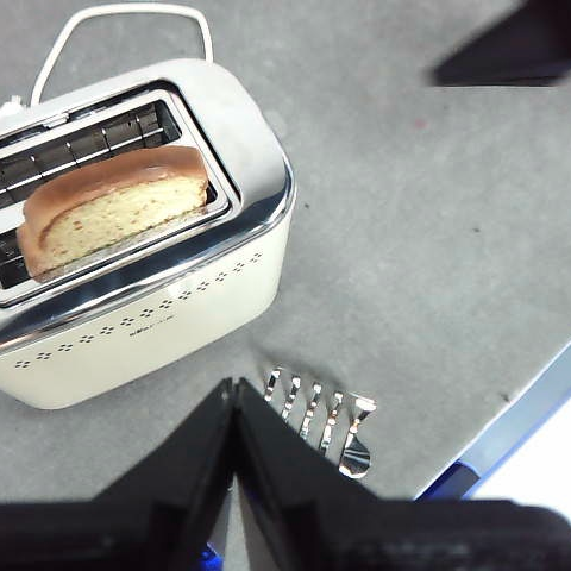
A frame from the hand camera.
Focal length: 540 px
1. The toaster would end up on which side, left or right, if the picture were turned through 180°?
right
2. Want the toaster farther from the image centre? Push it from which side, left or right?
right
